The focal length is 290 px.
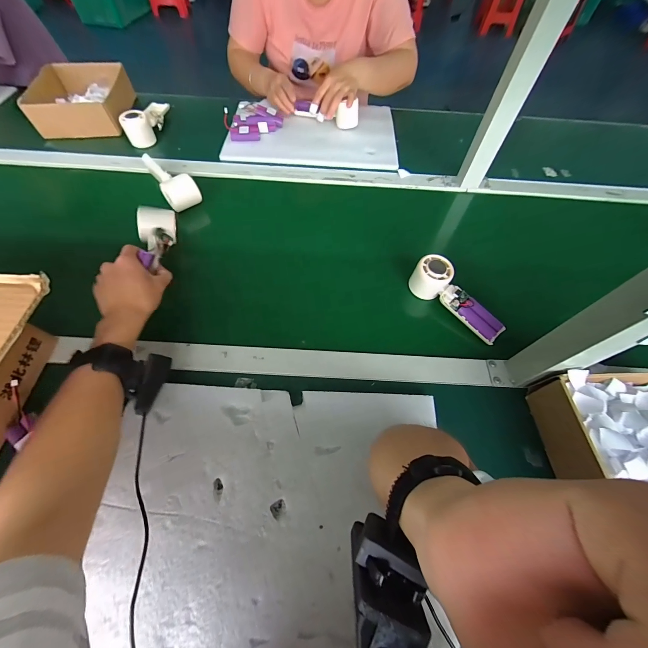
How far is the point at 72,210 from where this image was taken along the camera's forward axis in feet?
3.805

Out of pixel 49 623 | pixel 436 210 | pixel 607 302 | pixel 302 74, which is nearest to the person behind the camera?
pixel 49 623

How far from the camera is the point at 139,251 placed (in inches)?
16.30

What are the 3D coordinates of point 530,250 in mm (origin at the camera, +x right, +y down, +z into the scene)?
(444, -159, 621)

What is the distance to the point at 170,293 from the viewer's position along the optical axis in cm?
49.2

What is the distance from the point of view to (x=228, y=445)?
362 mm

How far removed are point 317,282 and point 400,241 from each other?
0.334m

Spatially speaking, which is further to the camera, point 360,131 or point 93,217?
point 93,217

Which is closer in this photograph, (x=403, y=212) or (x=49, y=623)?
(x=49, y=623)

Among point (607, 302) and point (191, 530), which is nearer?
point (607, 302)

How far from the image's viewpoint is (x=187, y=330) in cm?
45.2

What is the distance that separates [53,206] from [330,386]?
1387 mm

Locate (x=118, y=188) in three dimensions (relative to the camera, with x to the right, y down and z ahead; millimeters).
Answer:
(-845, -559, 1198)

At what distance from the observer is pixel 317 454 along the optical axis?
0.358 m

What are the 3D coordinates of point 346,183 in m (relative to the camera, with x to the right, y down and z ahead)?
(0.050, -0.310, 0.640)

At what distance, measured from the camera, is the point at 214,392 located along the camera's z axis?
39.3 cm

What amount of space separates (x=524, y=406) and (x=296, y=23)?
1043 mm

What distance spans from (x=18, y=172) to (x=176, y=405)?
1.269 metres

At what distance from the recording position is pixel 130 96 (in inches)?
29.61

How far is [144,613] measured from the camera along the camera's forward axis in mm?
286

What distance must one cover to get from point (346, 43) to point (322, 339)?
0.851 metres

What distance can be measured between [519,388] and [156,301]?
1.714ft

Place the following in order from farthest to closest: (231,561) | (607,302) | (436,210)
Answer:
1. (436,210)
2. (231,561)
3. (607,302)
